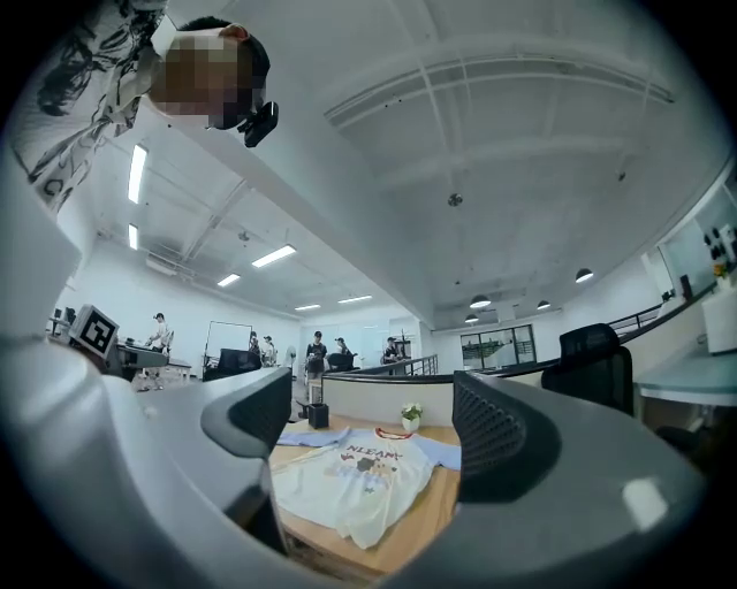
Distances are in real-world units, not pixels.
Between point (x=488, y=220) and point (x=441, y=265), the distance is 1.81 m.
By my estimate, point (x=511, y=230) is 3.26 m from the camera.
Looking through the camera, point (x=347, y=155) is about 1.78 m away.
